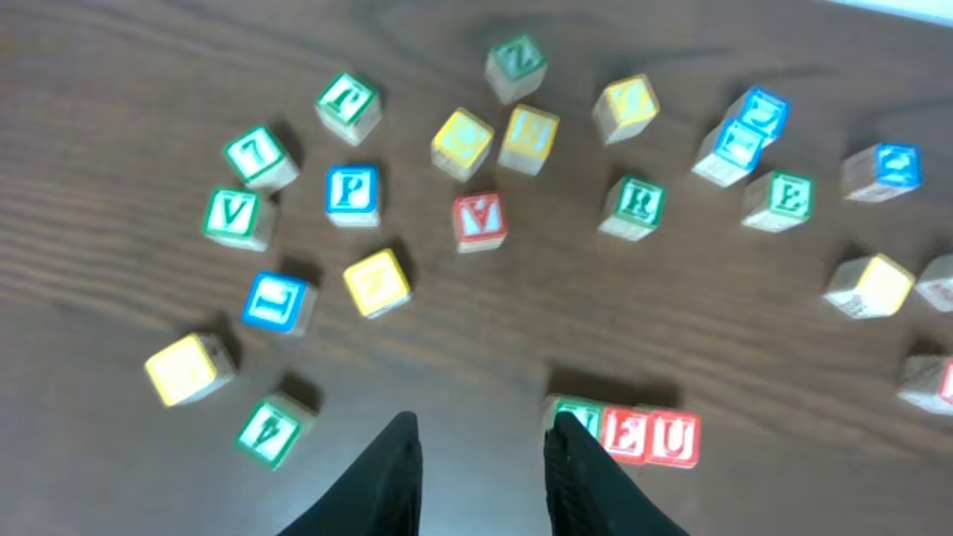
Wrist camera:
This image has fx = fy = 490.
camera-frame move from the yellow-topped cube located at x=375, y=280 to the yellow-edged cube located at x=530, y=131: 96 mm right, 97 mm up and 24 mm forward
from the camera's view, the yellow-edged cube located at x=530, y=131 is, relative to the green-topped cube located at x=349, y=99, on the right.
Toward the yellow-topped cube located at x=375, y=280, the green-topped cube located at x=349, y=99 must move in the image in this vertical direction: down.
